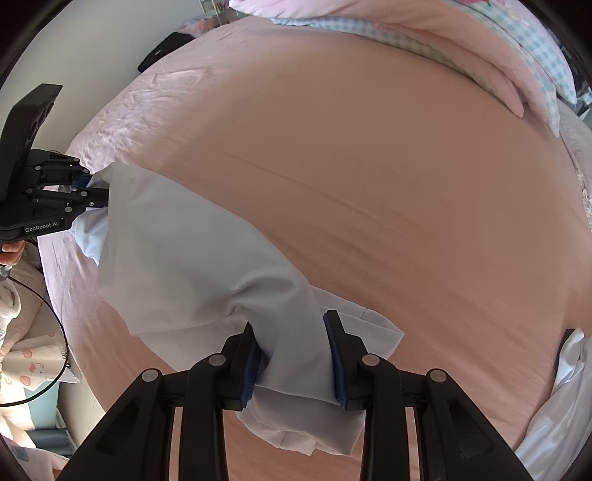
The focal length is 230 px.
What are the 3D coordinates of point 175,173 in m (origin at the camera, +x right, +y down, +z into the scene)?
(-0.158, -0.109, 0.255)

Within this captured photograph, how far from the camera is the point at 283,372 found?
0.273 feet

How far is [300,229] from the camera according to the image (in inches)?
7.86

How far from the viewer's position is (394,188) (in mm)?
202

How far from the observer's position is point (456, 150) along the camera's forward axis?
212 millimetres

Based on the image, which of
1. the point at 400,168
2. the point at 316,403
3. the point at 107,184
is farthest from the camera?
the point at 400,168

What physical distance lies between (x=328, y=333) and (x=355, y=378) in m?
0.030

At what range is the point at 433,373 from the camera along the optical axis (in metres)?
0.063

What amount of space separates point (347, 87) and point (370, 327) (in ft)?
1.133

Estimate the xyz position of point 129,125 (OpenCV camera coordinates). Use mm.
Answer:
(-384, -301, 353)

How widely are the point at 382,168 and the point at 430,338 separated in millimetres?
170

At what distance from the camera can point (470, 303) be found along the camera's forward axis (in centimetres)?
15.2

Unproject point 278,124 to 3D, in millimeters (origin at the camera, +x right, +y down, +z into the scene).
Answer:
(-22, -170, 258)

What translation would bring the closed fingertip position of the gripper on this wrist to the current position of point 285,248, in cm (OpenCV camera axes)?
(-1.0, -4.3, 6.6)

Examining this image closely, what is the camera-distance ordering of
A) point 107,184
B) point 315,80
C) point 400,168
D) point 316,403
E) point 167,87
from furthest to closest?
point 167,87 → point 315,80 → point 400,168 → point 107,184 → point 316,403

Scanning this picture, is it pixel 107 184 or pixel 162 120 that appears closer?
pixel 107 184

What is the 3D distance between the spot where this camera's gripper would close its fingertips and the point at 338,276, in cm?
6.4

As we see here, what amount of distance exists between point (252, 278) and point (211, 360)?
0.129 feet

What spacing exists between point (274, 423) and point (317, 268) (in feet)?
0.404

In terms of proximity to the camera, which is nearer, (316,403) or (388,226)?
(316,403)

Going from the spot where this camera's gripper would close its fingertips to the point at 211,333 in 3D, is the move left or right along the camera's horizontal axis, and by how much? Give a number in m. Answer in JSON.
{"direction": "left", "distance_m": 0.051}

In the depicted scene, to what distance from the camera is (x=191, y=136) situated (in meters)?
0.281

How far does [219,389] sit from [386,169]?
234mm

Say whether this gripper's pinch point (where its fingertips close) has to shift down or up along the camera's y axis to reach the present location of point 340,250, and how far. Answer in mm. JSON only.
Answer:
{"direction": "up", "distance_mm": 41}

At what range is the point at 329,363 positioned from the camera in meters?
0.085

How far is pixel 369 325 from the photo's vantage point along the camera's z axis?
149mm
